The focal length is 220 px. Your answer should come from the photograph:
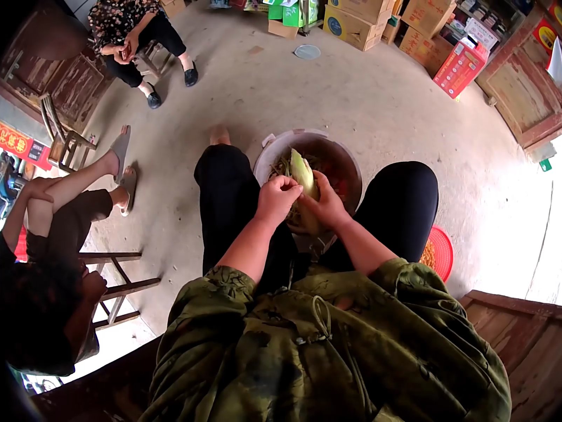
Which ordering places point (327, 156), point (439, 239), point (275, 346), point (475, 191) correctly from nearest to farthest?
point (275, 346)
point (327, 156)
point (439, 239)
point (475, 191)

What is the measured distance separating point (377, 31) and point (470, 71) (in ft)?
2.14

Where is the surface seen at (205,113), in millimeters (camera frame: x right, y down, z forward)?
(-415, -514, 1028)

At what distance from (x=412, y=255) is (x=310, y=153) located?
0.48 m

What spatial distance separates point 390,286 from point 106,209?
114.4cm

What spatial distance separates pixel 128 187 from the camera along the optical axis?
96.1cm

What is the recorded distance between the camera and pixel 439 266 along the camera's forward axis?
2.627 ft

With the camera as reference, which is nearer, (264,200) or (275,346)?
(275,346)

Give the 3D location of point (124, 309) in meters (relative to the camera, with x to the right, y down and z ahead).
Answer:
(-0.866, 0.535, 0.860)

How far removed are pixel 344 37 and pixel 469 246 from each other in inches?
59.69

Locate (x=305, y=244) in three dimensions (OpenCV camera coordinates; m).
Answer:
(0.099, 0.139, 0.885)

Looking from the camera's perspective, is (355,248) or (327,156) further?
(327,156)

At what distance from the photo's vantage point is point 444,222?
877 millimetres

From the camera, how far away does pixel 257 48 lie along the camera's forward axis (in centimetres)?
110.2

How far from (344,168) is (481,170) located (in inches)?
43.43

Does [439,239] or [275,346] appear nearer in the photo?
[275,346]

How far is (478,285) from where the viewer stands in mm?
819

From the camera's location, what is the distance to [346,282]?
13.19 inches

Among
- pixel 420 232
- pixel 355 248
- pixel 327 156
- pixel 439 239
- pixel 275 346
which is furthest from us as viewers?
pixel 439 239

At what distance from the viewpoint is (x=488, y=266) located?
85.5cm

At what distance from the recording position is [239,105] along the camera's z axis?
1006 mm

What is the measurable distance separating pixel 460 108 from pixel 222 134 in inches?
60.61

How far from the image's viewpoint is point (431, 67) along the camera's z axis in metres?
0.97
